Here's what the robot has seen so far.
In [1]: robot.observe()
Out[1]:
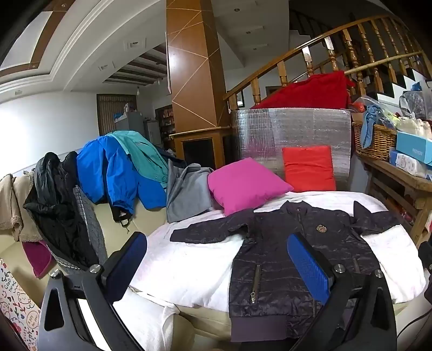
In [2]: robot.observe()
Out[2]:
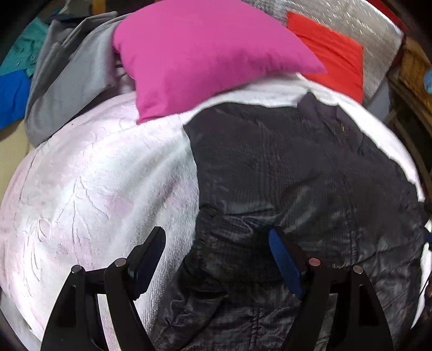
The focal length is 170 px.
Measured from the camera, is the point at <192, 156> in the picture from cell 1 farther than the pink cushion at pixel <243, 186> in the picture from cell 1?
Yes
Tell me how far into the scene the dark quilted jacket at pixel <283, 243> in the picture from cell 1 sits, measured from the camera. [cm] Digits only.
55.3
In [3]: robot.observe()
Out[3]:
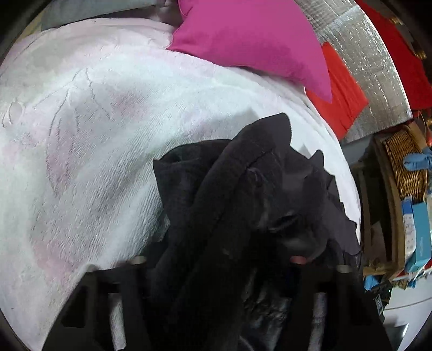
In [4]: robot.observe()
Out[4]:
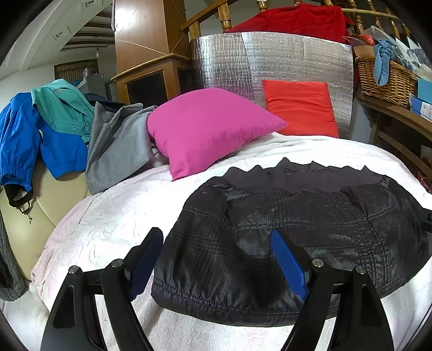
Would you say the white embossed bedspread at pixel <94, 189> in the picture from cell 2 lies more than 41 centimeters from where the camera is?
No
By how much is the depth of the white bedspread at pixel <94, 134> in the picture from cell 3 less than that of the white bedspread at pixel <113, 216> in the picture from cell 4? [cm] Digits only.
25.2
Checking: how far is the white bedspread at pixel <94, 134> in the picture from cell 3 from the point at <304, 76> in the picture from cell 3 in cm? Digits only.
36.1
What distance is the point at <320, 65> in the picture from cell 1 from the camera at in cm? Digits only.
167.6
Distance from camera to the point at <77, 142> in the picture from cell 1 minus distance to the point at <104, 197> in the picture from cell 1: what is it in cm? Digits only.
232.2
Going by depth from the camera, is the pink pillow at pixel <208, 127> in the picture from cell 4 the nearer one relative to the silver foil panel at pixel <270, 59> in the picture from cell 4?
Yes
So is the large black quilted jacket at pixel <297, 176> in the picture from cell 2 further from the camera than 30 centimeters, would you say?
No
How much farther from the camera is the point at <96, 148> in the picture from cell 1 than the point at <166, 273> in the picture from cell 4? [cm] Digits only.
49.9
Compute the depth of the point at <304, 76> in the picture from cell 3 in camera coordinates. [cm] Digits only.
24.6
